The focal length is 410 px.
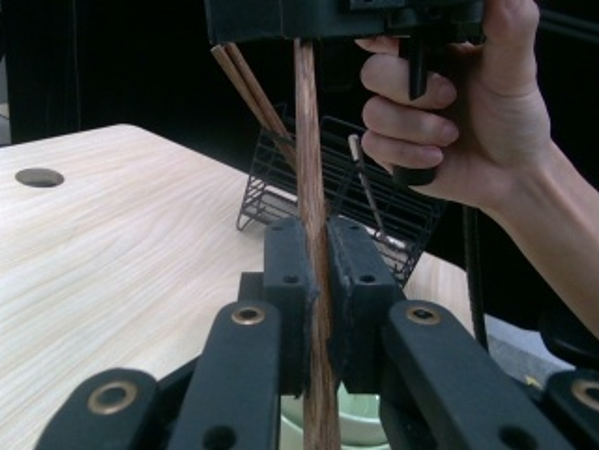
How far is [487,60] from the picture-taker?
20.3 cm

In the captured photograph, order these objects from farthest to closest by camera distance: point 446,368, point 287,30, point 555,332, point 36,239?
point 555,332
point 36,239
point 287,30
point 446,368

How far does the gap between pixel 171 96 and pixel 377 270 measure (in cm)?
142.6

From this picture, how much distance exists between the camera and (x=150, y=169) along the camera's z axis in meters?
0.554

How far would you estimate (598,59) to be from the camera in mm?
1056

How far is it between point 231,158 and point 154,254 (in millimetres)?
1013

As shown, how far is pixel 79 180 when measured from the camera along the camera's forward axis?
0.468m

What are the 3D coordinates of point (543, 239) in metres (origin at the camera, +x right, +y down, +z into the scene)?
(0.151, 0.009, 0.261)

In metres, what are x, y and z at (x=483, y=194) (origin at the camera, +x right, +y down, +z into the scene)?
(0.110, -0.019, 0.251)

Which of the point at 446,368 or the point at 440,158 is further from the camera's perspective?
the point at 440,158

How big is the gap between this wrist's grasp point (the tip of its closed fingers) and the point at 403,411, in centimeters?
5.1

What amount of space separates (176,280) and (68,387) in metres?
0.137

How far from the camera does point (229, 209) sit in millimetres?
526

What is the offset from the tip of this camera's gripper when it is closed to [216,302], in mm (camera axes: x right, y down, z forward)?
(-79, 64, 253)

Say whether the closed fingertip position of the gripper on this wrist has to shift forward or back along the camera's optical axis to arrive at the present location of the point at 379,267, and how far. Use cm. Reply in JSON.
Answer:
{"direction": "back", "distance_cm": 2.9}

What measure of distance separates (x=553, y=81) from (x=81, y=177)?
1.165 meters

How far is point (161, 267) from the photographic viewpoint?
1.261ft

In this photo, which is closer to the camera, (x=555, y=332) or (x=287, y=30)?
(x=287, y=30)

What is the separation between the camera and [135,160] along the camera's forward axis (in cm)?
56.5

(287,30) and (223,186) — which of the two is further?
(223,186)

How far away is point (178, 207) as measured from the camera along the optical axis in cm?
49.2

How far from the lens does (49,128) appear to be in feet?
4.713

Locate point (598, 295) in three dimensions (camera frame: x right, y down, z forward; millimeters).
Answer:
(193, 46, 274)

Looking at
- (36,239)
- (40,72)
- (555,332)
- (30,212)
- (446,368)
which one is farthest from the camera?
(40,72)

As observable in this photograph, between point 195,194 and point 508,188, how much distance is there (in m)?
0.388

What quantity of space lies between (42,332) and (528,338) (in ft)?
5.967

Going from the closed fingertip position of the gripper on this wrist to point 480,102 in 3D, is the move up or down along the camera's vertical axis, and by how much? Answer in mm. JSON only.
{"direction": "up", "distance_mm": 73}
